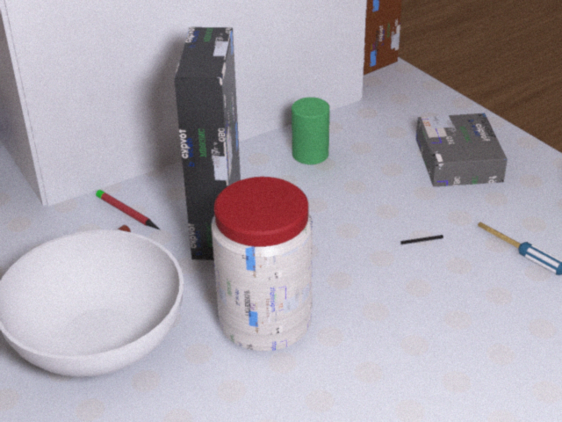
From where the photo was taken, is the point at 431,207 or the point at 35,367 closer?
the point at 35,367

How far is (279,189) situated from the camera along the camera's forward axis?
0.718 meters

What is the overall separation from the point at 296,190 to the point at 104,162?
27.2 centimetres

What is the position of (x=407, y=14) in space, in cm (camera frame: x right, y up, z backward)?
(39.5, 61.1, -294.7)

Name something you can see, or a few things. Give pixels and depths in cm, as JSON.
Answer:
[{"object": "pen", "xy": [126, 209], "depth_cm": 89.2}, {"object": "cylinder", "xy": [310, 130], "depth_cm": 92.9}]

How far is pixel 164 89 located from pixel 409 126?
10.64 inches

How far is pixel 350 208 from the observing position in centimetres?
89.9

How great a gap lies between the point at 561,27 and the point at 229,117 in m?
2.311

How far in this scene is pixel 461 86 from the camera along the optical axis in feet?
8.541

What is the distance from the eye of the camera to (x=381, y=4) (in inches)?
41.39

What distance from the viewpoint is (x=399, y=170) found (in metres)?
0.945

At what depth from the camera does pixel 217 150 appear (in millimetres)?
768

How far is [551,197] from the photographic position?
908 millimetres

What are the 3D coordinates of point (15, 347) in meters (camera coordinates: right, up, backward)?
(-0.197, -0.101, -0.700)

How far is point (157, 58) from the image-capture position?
0.883m

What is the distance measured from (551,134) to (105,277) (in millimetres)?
1831

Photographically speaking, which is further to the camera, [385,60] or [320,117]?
[385,60]

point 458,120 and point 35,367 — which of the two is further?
point 458,120
